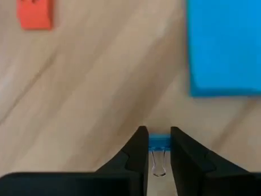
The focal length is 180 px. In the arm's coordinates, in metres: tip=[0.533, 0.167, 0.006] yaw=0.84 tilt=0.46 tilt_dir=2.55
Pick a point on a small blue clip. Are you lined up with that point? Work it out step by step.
Small blue clip: at (155, 139)
Where the gripper would land: (157, 134)
Error right in the image: about -0.001 m
Error up in the image: about -0.003 m
Image right, in the arm's axes = (cos(yaw), sin(yaw)) = (cos(0.84), sin(0.84)) = (0.667, 0.745)
Image up, in the arm's axes = (-sin(yaw), cos(yaw)) = (-0.745, 0.667)
Move = error right * image right + error up * image up = -0.001 * (0.667, 0.745) + (-0.003) * (-0.745, 0.667) = (0.002, -0.003) m
Target = tip + move = (0.533, 0.167) + (0.002, -0.003) = (0.535, 0.164) m
Length of the move = sqrt(0.002^2 + (-0.003)^2) = 0.004 m
Lined up (within 0.02 m)? 0.004 < 0.02, so yes
